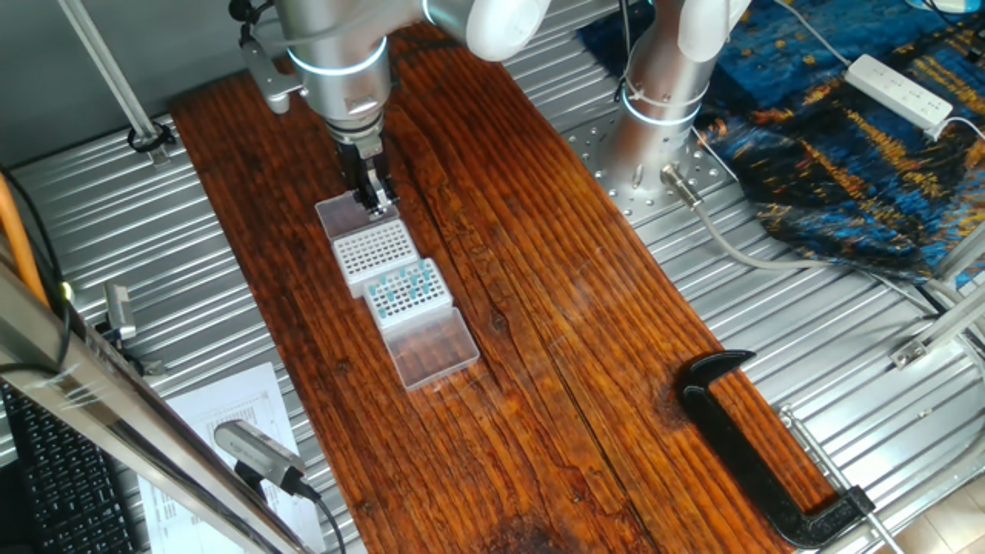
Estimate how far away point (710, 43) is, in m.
0.978
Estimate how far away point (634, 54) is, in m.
1.063
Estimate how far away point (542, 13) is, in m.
0.686
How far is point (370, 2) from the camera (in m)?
0.656
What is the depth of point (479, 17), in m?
0.643
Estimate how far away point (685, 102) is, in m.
1.073
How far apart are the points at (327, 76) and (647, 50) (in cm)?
51.0
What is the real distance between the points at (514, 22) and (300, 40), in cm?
20.4
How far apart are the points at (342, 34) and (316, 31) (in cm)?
2.4
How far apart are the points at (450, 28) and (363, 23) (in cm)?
8.2
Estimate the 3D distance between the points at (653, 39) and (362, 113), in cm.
46.7
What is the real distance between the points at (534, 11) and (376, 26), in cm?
15.6
